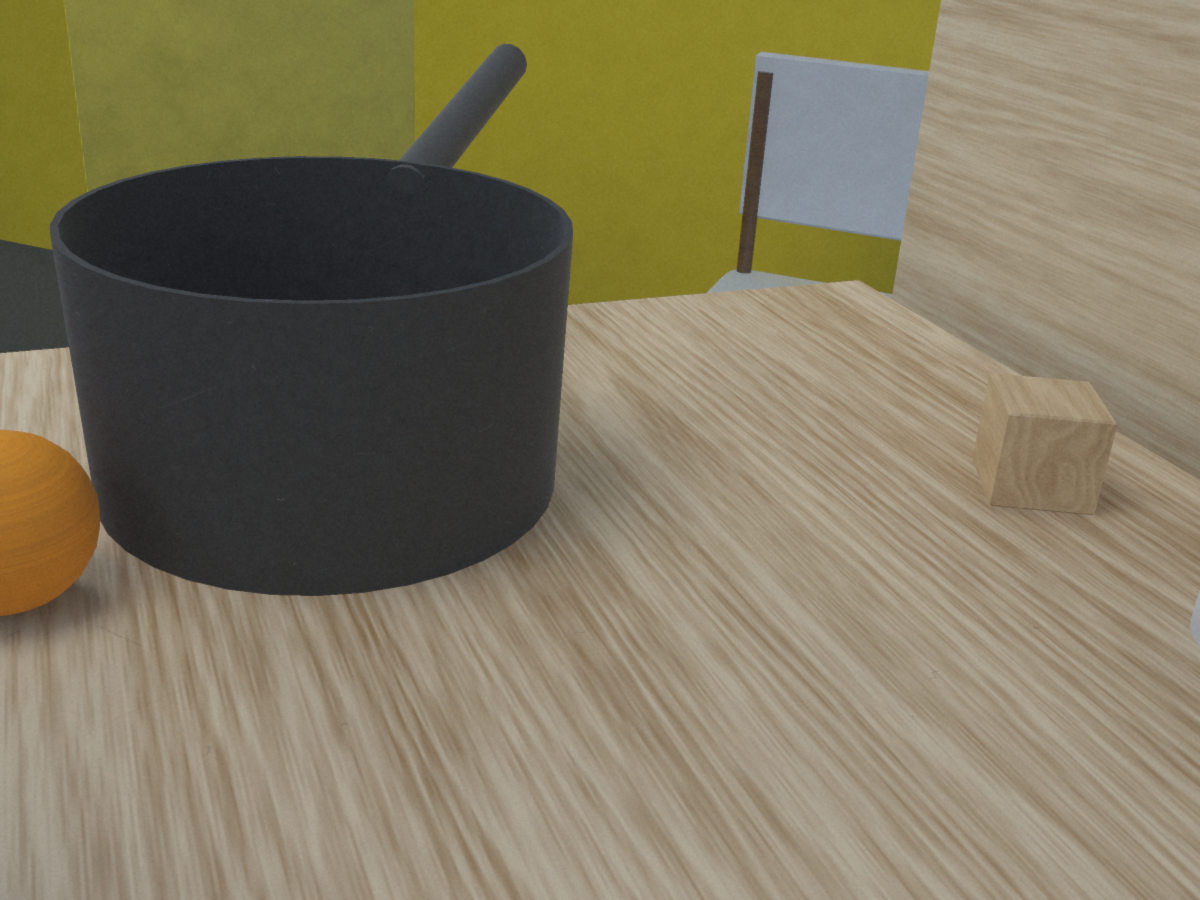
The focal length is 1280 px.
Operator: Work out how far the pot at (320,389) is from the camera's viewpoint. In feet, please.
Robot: Roughly 1.4 feet.
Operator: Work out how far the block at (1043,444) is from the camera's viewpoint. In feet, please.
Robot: Roughly 1.8 feet.
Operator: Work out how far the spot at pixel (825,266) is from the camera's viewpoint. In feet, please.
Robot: Roughly 9.4 feet.
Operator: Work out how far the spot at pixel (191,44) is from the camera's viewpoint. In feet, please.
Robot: Roughly 5.9 feet.
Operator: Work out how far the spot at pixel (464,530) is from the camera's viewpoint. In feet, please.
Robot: Roughly 1.6 feet.
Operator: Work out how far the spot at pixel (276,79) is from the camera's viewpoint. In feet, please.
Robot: Roughly 6.1 feet.
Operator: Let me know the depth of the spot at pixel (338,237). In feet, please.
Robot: Around 2.0 feet.
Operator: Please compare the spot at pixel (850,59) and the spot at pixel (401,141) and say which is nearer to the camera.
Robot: The spot at pixel (401,141) is in front.
